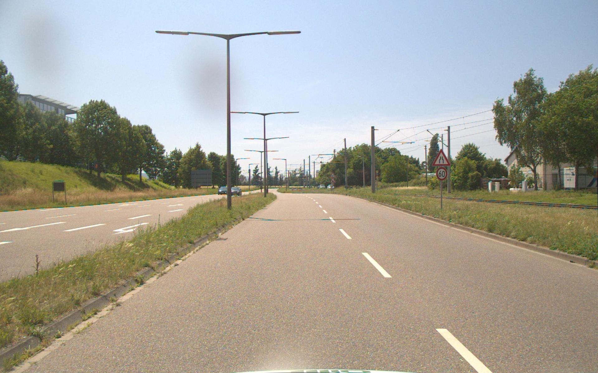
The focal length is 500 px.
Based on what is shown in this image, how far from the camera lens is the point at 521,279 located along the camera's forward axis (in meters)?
8.06

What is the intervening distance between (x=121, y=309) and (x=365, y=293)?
3.16m

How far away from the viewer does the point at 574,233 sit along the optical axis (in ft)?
36.0

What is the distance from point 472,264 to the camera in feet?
31.3

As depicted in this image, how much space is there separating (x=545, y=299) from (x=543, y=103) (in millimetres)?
48263

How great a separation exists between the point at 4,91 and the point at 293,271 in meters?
43.0

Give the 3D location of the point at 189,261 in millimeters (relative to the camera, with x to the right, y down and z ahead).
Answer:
(-2233, 1460, 9829)

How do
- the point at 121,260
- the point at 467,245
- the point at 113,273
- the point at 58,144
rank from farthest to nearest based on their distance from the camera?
the point at 58,144 > the point at 467,245 > the point at 121,260 > the point at 113,273

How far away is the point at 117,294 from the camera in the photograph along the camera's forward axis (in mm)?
6859

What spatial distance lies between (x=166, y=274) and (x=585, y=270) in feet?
24.0

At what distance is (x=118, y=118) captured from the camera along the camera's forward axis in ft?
227

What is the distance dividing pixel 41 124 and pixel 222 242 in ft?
208

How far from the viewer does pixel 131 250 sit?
9895mm

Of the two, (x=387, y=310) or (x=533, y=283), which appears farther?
(x=533, y=283)

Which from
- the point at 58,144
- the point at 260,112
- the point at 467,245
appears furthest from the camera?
the point at 58,144

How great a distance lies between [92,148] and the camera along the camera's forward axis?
230 ft

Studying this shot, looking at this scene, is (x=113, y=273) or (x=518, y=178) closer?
(x=113, y=273)

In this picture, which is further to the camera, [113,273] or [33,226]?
[33,226]

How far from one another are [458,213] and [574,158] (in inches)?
1647

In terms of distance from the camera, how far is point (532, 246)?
39.2 feet

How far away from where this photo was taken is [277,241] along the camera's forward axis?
43.0 feet

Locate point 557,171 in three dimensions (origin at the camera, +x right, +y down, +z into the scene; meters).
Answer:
(27.52, -1.23, 54.47)

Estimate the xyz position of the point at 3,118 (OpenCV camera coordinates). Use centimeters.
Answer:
(-2617, -540, 4386)
